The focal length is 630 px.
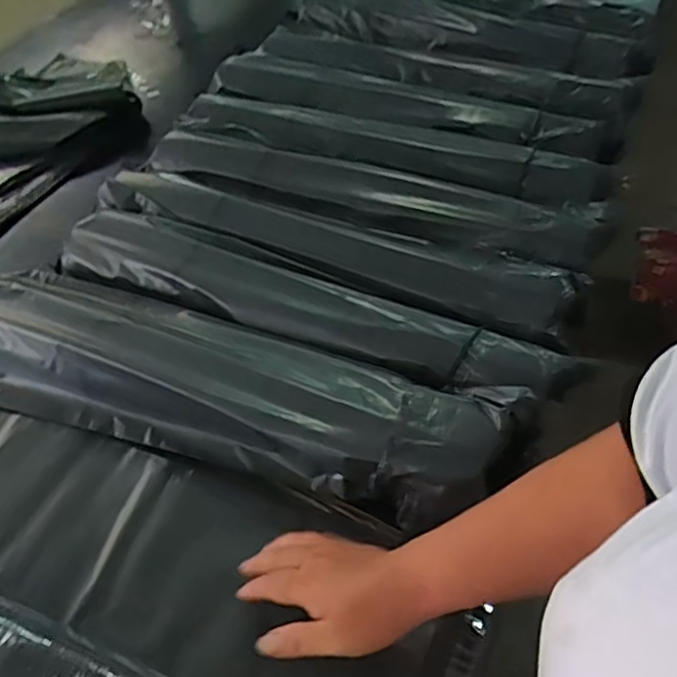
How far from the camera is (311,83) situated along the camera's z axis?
1172 mm

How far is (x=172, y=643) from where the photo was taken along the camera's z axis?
20.75 inches

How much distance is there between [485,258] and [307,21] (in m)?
0.900

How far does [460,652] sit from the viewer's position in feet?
1.703

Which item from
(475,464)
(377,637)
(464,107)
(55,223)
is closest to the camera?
(377,637)

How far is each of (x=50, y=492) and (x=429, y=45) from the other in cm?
138.4

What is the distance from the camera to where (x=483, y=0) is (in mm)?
2110

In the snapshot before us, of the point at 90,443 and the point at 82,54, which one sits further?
the point at 82,54

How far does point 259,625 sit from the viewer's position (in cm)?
50.7

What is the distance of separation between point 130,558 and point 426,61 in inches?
48.83

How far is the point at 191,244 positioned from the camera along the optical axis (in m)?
0.786

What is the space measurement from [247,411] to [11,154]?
0.781 meters

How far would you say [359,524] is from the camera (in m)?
0.610

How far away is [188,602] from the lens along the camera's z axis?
55.6 cm

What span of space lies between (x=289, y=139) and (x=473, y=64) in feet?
2.343

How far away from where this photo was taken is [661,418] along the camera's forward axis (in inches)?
14.13

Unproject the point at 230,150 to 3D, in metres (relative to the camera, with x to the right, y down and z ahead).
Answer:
(-0.161, -0.282, 0.974)

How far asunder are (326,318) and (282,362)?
9.3cm

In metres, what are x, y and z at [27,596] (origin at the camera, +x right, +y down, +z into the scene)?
(-0.292, 0.244, 0.591)

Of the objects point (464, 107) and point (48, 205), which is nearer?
point (48, 205)

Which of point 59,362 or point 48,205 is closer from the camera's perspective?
point 59,362

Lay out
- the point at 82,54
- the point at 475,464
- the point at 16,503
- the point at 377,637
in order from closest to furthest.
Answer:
the point at 377,637, the point at 475,464, the point at 16,503, the point at 82,54

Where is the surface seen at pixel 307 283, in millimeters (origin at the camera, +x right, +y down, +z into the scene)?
(-36, -64, 745)
